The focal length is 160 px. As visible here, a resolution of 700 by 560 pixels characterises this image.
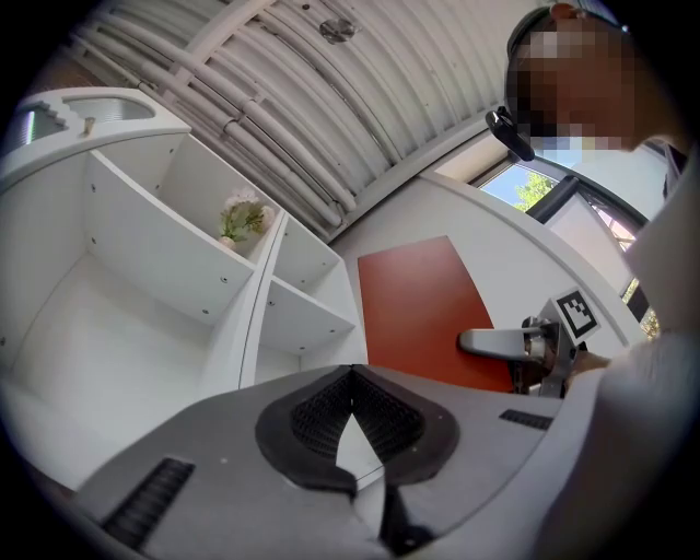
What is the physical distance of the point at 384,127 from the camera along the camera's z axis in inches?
45.34

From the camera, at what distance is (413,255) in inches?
10.45

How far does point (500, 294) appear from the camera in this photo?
52.3 cm

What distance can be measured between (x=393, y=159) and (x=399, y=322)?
5.634 feet

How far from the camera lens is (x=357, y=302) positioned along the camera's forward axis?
1.024m

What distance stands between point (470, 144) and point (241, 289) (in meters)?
1.957

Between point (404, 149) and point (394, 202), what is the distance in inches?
23.78

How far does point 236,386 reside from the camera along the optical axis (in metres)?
0.142

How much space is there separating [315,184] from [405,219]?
89.5 centimetres

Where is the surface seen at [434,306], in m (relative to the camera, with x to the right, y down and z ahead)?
(0.111, 0.037, 0.205)

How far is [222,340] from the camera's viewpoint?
0.721 ft

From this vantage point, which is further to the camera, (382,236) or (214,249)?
(382,236)

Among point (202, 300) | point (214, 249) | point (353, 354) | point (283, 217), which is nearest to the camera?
point (214, 249)

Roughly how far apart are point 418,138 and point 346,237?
122.2 cm

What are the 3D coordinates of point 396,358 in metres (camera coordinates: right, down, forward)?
(0.056, 0.098, 0.189)

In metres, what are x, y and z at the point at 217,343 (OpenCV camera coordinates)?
(-0.244, 0.118, 0.240)

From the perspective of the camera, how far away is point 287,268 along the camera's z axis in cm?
64.1

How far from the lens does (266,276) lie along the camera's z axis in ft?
0.919

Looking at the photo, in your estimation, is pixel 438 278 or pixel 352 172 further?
pixel 352 172

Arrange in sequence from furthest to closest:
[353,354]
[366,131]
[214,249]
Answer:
[366,131], [353,354], [214,249]

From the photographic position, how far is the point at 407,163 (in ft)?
4.157

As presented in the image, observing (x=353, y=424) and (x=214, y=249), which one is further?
(x=353, y=424)

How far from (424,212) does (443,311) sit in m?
1.050
